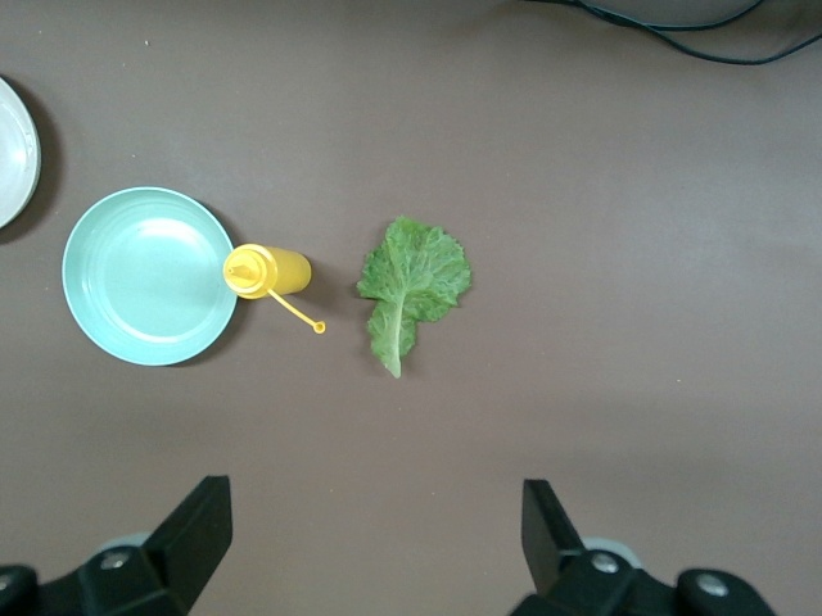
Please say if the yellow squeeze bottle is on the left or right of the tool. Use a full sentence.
Relative to the gripper, the yellow squeeze bottle is on the left.
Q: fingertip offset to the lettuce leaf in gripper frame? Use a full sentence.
To touch the lettuce leaf, the robot must shift its gripper 0.010 meters right, 0.039 meters up and 0.393 meters forward.
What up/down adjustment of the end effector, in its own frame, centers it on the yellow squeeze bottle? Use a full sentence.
Viewed through the wrist-mounted camera, the yellow squeeze bottle is displaced vertically from the gripper's boresight by 0.061 meters up.
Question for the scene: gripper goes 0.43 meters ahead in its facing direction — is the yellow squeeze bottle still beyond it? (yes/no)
no
